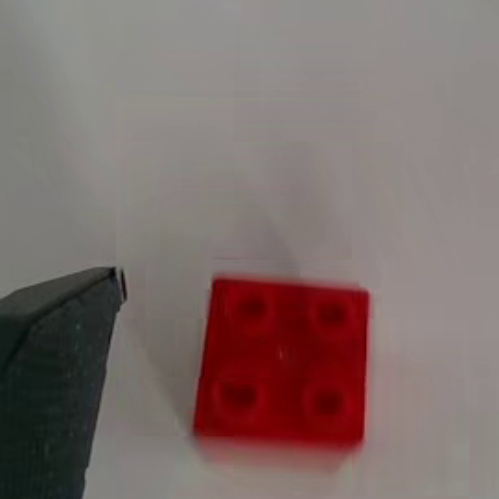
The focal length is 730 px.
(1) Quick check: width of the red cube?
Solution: 1.2 inches
